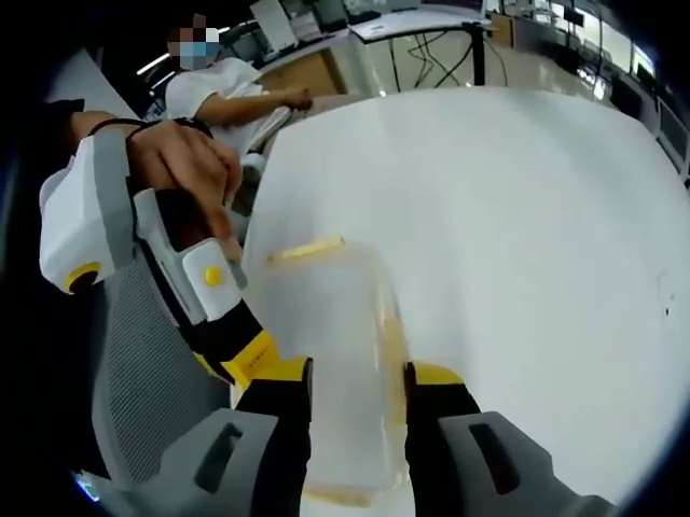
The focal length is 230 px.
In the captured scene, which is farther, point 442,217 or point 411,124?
point 411,124

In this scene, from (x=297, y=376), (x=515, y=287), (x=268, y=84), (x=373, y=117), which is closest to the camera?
(x=297, y=376)

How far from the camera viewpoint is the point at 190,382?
0.656 ft

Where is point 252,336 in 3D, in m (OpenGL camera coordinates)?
(-0.048, -0.035, -0.097)

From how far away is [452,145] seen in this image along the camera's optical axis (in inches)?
10.01

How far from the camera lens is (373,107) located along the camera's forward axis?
0.350m

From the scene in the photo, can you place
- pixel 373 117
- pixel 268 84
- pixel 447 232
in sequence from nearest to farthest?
pixel 447 232 < pixel 373 117 < pixel 268 84

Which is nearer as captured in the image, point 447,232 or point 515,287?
point 515,287

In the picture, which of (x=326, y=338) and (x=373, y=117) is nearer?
(x=326, y=338)

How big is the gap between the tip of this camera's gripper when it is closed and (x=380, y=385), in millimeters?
66

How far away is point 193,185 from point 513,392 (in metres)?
0.262

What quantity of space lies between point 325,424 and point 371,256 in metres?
0.168

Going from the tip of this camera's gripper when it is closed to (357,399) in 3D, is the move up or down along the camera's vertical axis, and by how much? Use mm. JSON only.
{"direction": "down", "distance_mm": 63}

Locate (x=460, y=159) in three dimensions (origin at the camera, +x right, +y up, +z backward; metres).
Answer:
(0.131, 0.126, -0.240)

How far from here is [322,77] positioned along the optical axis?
130.8 centimetres

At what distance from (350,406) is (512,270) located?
18.8cm

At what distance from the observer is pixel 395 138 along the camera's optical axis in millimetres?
290

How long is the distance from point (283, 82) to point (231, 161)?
180.5 cm

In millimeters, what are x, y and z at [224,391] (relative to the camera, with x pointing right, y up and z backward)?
(-177, -177, -237)

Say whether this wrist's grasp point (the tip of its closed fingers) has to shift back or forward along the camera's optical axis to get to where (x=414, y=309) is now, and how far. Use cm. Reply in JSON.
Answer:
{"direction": "forward", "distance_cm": 6.2}

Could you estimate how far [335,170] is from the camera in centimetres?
29.5

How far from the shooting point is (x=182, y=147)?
8.8 centimetres

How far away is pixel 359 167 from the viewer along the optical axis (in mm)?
284

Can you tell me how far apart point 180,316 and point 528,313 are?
269 millimetres

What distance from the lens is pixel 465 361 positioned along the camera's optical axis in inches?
6.20

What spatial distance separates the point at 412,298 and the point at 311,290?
10.1 centimetres

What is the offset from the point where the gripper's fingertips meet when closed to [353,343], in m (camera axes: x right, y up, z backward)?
(-0.013, -0.017, -0.066)
